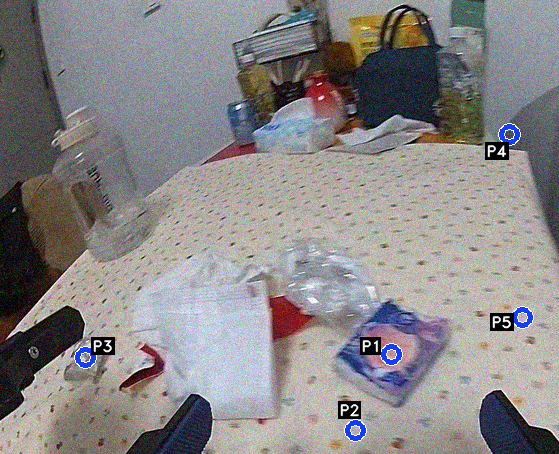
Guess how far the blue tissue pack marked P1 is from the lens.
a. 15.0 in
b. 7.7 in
b
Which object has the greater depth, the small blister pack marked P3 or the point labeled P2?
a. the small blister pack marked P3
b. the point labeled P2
a
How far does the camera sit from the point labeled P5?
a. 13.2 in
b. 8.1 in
b
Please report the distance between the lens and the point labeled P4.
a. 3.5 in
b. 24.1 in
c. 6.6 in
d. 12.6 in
b
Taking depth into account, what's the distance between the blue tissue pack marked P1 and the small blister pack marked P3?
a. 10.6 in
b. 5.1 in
a
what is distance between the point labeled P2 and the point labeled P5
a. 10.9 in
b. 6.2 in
b
